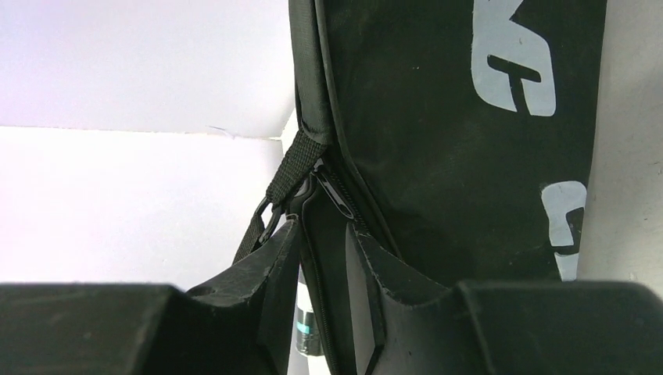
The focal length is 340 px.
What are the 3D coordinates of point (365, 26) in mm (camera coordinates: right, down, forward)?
(16, -69, 146)

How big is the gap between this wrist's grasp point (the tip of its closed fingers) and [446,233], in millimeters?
63

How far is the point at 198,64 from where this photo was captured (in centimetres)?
65.2

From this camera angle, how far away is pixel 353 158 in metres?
0.142

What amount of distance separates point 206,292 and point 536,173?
0.184 metres

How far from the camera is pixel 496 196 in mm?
176

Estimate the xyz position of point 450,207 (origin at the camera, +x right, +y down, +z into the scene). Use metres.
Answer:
(0.060, 0.010, 0.167)

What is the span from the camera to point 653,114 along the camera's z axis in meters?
0.194

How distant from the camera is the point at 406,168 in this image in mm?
159

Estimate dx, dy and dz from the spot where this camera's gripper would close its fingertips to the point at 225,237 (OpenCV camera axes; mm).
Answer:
(-238, 101, 642)

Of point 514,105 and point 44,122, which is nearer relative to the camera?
point 514,105

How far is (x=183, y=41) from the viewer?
60.2cm

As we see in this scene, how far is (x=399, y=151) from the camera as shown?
15.8 cm

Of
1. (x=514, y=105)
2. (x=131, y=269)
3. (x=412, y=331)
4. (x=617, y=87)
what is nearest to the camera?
(x=412, y=331)

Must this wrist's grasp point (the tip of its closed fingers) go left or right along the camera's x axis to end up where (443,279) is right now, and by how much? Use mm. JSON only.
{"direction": "right", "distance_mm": 58}

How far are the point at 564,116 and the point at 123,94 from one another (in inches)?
30.30

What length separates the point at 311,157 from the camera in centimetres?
13.5

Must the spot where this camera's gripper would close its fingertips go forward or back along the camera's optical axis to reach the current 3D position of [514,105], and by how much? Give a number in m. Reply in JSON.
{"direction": "forward", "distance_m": 0.034}

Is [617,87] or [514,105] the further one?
[617,87]

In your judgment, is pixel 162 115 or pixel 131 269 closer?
pixel 131 269

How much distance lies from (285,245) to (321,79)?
0.065 m

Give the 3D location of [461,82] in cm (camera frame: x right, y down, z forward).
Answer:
(6.8, -5.3, 17.2)

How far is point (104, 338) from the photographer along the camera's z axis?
0.030 metres

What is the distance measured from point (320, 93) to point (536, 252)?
148 mm

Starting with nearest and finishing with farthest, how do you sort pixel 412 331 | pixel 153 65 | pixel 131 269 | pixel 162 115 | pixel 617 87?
pixel 412 331 → pixel 617 87 → pixel 153 65 → pixel 131 269 → pixel 162 115

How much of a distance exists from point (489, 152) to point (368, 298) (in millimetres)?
129

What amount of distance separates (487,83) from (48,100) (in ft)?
2.737
